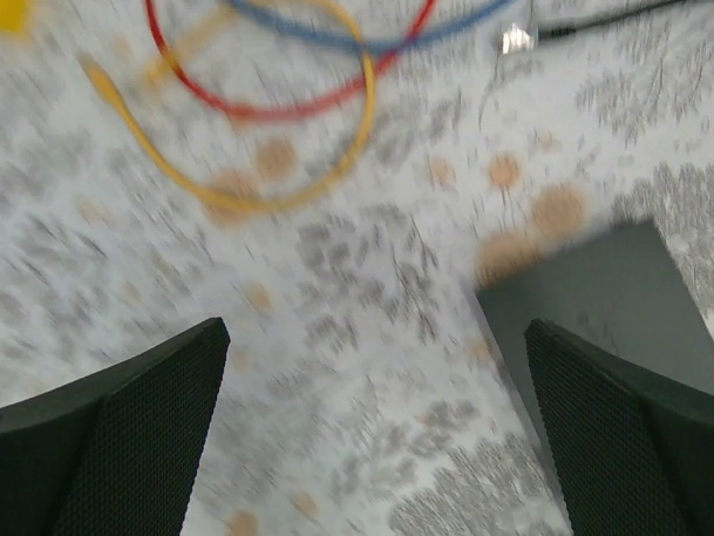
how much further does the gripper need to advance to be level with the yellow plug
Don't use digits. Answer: twenty-eight centimetres
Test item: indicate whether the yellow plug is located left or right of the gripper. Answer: left
